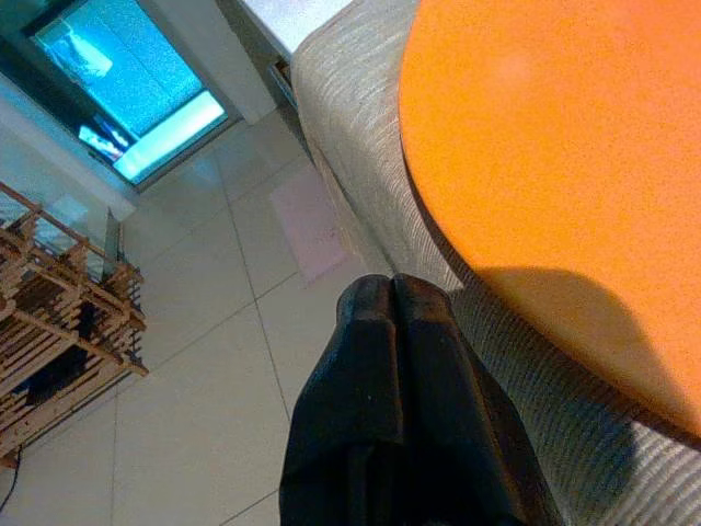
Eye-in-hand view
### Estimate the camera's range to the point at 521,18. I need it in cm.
About 15.1 centimetres.

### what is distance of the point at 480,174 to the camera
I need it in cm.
About 12.2 centimetres.

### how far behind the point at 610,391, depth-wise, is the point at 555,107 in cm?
About 3.2 centimetres.

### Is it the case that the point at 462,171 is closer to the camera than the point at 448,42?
Yes.

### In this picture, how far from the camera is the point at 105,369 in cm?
About 121.4 centimetres.

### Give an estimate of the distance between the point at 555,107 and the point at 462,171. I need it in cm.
About 3.2 centimetres.

